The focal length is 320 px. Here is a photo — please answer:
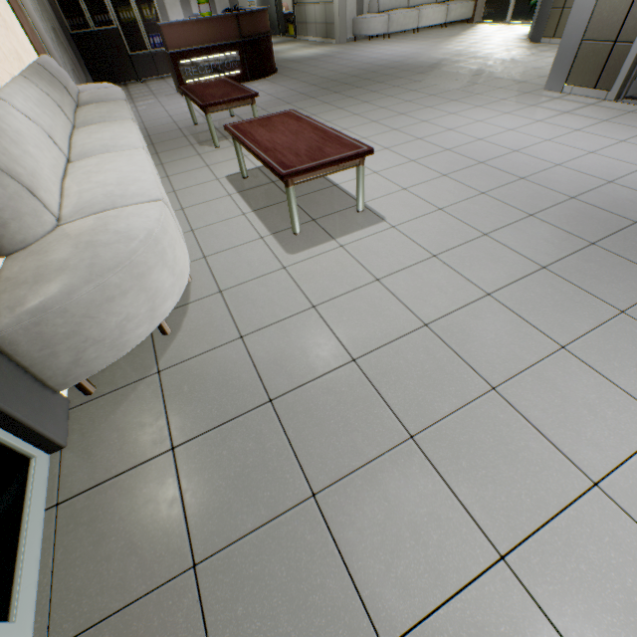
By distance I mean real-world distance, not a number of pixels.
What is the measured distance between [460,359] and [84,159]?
326 cm

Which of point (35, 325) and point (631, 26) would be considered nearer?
point (35, 325)

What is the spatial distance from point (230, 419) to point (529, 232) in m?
2.52

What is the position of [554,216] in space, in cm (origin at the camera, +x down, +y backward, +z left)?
(-82, -257, -191)

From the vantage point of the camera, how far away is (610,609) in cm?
102

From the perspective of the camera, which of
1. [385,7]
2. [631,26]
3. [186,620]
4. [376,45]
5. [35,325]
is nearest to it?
[186,620]

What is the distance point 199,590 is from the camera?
3.74ft

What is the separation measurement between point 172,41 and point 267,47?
2.14m

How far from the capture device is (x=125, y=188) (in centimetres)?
213

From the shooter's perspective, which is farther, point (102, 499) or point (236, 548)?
point (102, 499)

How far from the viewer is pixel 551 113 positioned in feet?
13.9

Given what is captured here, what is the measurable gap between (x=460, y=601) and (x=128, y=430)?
61.7 inches

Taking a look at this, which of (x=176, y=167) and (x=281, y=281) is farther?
(x=176, y=167)

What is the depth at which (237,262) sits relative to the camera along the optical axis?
2.52 m

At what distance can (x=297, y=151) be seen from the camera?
259 centimetres

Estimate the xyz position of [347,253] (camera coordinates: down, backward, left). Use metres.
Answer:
(-0.51, -2.47, -0.23)

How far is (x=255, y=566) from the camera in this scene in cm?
117

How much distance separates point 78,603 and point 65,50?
9.67 m

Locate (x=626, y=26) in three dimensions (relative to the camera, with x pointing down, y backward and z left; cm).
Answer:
(-365, -398, -385)

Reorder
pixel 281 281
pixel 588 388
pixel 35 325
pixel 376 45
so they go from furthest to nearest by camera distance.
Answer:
1. pixel 376 45
2. pixel 281 281
3. pixel 588 388
4. pixel 35 325

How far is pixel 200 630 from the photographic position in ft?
3.50

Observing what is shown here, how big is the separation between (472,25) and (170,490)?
15966 mm

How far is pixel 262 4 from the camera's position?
1390cm
